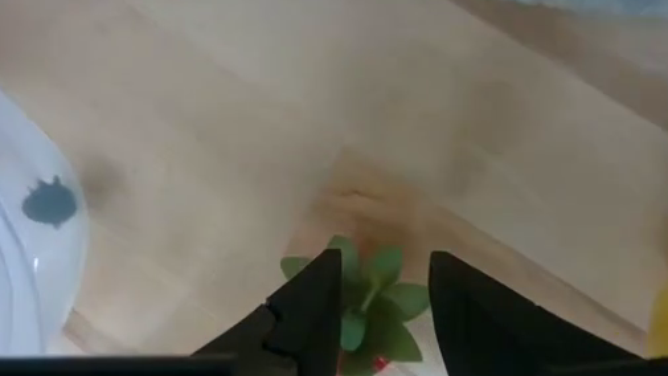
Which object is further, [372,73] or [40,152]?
[40,152]

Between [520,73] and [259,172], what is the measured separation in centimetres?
7.7

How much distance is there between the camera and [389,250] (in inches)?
4.88

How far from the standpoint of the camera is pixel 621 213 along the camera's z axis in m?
0.102

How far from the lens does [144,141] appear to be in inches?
5.49

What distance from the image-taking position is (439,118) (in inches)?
4.28

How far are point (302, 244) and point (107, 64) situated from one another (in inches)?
3.22

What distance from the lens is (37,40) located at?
139mm

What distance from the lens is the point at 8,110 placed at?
15.2 cm

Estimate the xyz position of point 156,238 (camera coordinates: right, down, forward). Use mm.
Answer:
(-63, 18, 153)

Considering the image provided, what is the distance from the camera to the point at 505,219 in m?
0.112

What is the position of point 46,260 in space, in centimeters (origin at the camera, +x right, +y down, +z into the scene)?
(-10.9, 2.7, 16.4)

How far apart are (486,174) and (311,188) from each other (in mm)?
49

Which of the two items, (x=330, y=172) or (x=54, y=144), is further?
(x=54, y=144)

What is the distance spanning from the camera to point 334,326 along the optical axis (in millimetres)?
86

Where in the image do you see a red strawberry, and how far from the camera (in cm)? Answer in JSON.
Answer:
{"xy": [365, 315], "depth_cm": 11.3}

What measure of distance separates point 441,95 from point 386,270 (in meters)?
0.050
